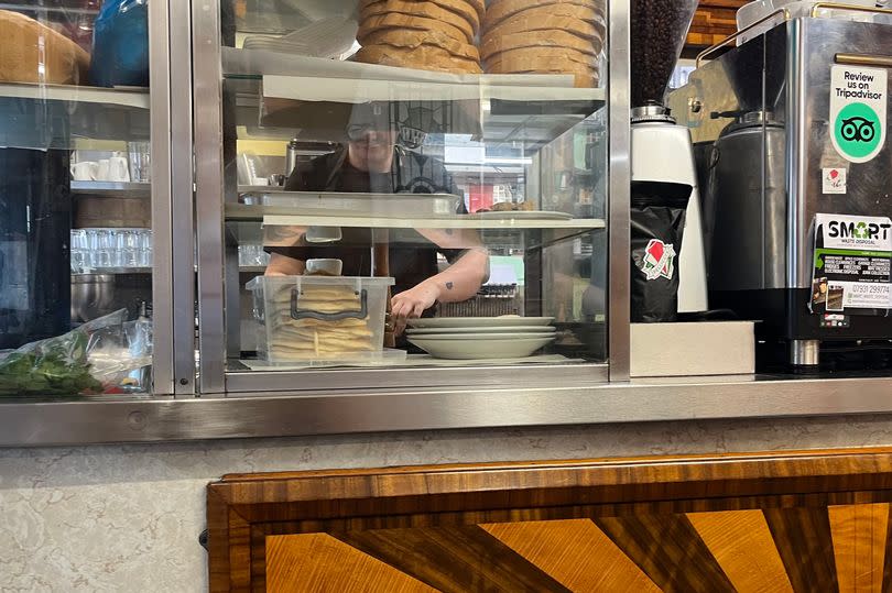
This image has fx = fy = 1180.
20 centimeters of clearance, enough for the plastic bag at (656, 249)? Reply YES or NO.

YES.

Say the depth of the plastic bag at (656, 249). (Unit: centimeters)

Depth: 197.5 centimeters.

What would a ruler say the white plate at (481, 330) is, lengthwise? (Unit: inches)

It comes to about 9.5 inches.

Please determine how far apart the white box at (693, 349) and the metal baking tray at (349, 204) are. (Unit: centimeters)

60.3 centimeters

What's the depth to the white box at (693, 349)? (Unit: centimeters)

The white box at (693, 349) sits about 190.7 centimeters away.

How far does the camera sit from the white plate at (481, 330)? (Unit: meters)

Somewhere near 1.907 meters.

